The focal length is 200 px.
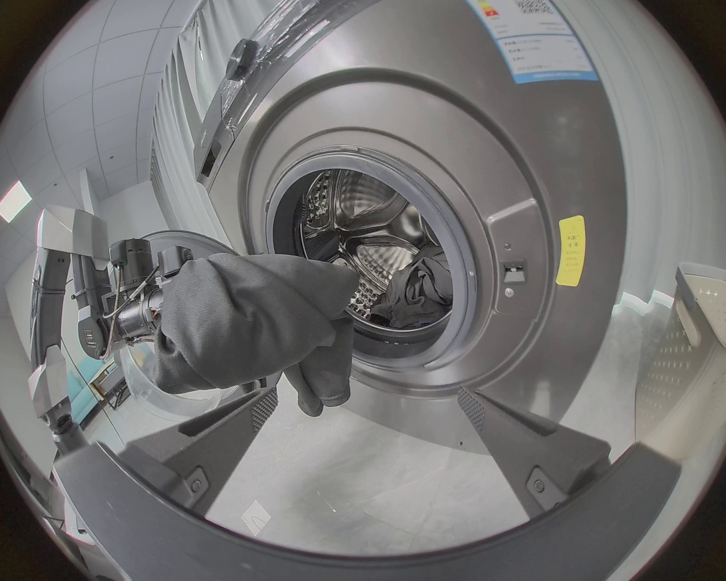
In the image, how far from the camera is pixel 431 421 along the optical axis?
336 mm

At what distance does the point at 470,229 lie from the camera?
14.5 cm

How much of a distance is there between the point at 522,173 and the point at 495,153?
2.3 cm

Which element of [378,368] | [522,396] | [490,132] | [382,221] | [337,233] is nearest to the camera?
[490,132]

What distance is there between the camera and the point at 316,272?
0.179m

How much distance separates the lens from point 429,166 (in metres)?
0.138

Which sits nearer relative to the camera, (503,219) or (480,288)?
(503,219)

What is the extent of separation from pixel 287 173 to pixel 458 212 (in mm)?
196

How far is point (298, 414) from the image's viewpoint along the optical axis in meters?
0.637

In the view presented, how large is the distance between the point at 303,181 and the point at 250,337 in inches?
7.60

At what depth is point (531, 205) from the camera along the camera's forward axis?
107mm

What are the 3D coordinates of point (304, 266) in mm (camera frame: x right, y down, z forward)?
(-54, -22, 174)

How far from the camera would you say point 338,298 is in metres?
0.190

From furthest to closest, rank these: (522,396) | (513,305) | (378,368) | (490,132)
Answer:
1. (378,368)
2. (522,396)
3. (513,305)
4. (490,132)

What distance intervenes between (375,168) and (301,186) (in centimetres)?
12.6

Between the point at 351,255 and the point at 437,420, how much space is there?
0.498 m

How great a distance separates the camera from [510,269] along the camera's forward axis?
0.466ft

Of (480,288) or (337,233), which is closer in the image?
(480,288)

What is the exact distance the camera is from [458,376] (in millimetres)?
235

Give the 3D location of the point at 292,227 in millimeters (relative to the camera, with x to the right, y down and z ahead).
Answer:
(-120, -106, 313)

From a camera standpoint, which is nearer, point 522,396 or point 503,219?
point 503,219

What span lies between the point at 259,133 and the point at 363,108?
149 mm

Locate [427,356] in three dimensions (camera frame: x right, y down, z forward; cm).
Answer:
(8.8, 9.1, 25.5)
